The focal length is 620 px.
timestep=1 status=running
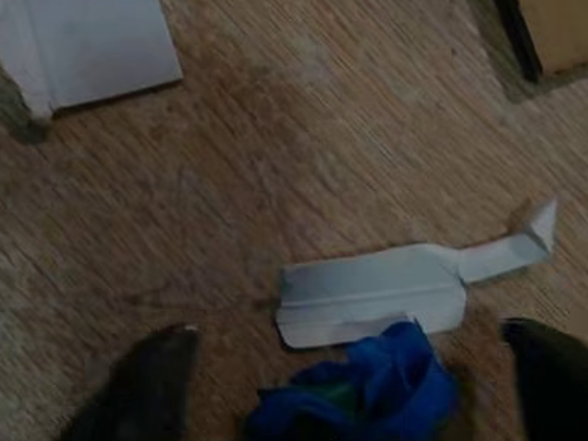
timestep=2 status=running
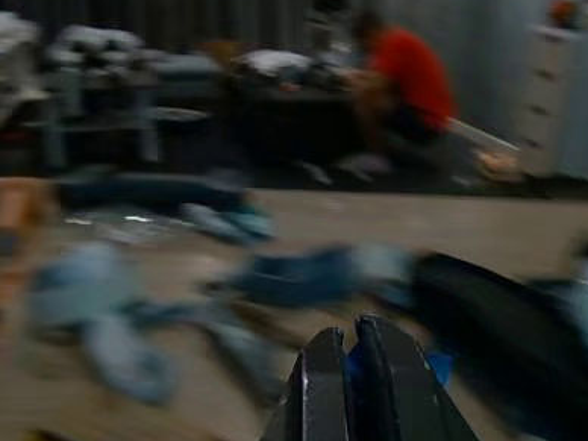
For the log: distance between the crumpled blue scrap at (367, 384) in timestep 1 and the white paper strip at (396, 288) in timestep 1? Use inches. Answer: 1in
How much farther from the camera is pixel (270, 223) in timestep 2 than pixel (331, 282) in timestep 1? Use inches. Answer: 20in
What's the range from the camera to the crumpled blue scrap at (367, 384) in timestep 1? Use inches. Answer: 4in
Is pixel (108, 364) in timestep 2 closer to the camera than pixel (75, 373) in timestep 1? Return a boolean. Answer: false
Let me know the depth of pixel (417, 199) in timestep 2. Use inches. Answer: 28in
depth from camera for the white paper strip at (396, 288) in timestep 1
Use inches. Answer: 5in
